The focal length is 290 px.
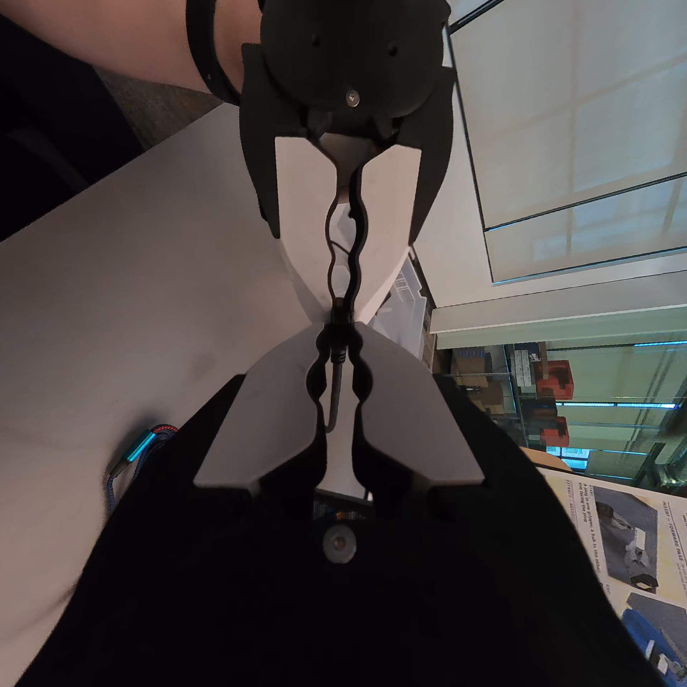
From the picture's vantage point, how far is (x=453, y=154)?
2429 mm

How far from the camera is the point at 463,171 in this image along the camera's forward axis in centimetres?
250.8

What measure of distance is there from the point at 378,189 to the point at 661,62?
10.183 feet

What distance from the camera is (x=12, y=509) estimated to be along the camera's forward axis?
18.8cm

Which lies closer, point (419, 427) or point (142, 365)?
point (419, 427)

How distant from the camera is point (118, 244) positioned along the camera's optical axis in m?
0.250

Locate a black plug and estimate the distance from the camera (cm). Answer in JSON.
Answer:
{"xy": [339, 351], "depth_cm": 14.0}

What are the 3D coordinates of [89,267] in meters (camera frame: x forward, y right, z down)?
(0.232, -0.204, -0.061)

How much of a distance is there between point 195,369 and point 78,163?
264 millimetres

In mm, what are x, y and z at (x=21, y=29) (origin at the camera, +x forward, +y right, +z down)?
(268, -299, -292)

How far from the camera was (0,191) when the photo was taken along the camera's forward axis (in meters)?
0.279

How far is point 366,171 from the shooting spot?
0.412 feet

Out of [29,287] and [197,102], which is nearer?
[29,287]

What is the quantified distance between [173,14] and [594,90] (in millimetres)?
2991

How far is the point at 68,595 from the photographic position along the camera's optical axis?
205mm

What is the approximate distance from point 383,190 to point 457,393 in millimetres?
94

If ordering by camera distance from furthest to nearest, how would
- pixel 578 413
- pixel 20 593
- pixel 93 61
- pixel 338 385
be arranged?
pixel 578 413 > pixel 93 61 > pixel 20 593 > pixel 338 385

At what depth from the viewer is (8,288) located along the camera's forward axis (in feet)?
0.637
